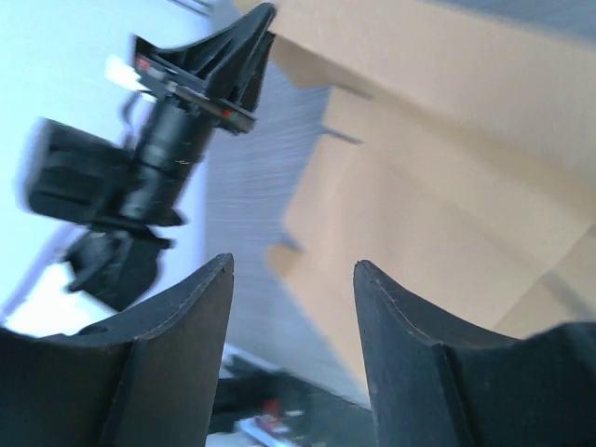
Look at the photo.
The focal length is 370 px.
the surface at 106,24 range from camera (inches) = 27.9
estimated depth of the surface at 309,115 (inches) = 21.0
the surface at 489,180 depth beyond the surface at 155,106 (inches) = 2.4
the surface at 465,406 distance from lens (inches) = 2.3
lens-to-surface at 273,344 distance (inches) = 22.9
